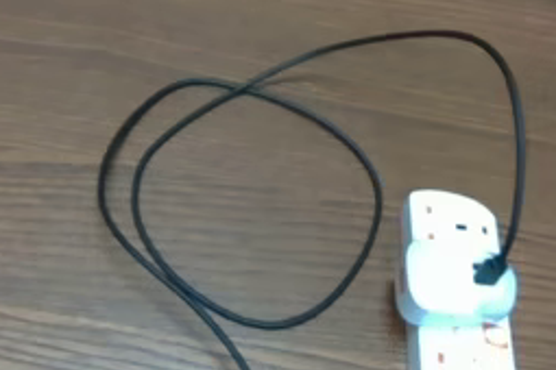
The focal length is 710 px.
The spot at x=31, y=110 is 0.000 m above the table.
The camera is 0.420 m above the table.
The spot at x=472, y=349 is 0.025 m above the table.
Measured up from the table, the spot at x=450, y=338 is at 0.025 m.
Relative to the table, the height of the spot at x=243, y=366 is 0.017 m.
